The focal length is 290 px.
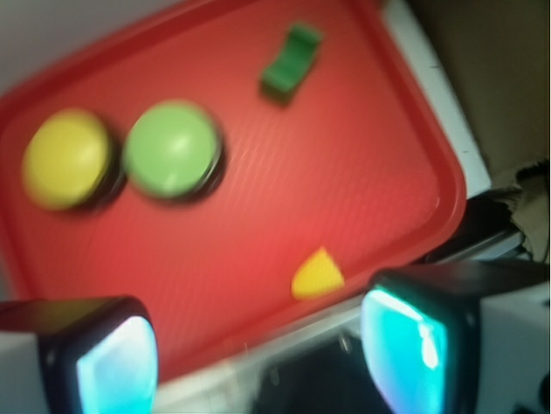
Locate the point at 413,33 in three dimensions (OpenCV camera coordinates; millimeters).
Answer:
(158, -185, 279)

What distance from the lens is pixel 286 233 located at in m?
0.255

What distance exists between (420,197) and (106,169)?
27.8cm

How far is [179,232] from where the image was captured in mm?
253

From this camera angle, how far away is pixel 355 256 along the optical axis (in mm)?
255

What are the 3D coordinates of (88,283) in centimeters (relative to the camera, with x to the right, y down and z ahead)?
(-15.6, 6.5, 24.7)

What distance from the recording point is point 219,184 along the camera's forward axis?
258 mm

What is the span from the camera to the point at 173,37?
269 mm

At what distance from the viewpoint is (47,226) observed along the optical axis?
25.1 cm

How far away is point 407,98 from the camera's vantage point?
10.11 inches

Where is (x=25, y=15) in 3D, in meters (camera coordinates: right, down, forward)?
(-0.202, -0.168, 0.210)

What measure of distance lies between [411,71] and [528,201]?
166 millimetres

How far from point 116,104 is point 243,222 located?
164mm

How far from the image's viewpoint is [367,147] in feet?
0.862

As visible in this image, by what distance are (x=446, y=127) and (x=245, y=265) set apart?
9.36 inches

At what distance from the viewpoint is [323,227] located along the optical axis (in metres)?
0.256

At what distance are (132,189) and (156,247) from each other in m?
0.058

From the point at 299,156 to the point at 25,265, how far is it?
273mm
